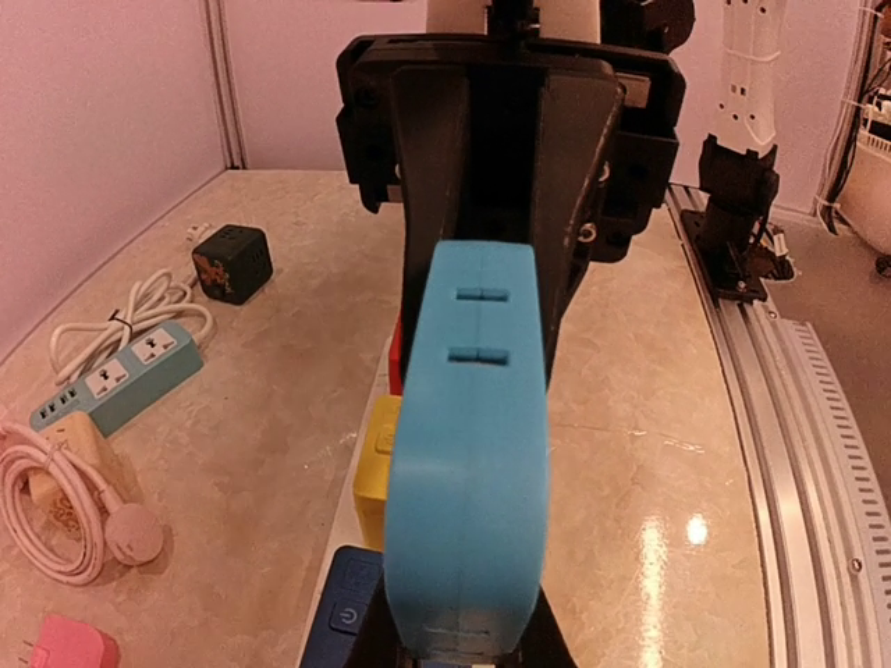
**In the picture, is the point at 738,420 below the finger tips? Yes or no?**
No.

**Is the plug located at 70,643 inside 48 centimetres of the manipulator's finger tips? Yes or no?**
yes

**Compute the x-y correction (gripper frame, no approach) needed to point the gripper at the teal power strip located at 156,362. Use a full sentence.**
To center the teal power strip located at 156,362 on the tool axis, the gripper moves 23.0 centimetres to the left and 8.4 centimetres down.

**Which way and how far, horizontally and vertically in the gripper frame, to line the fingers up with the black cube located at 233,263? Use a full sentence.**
In the gripper's own frame, pointing the fingers straight at the black cube located at 233,263 calls for a shift of 19.6 centimetres to the left and 4.0 centimetres down.

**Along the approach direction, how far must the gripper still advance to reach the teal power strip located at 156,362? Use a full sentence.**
Only counting the approach direction, the teal power strip located at 156,362 is forward of the fingertip plane by 23.9 centimetres.

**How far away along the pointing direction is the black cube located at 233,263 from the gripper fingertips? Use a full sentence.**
The approach-axis offset between the TCP and the black cube located at 233,263 is 34.7 centimetres.

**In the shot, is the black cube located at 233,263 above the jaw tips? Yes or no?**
Yes.

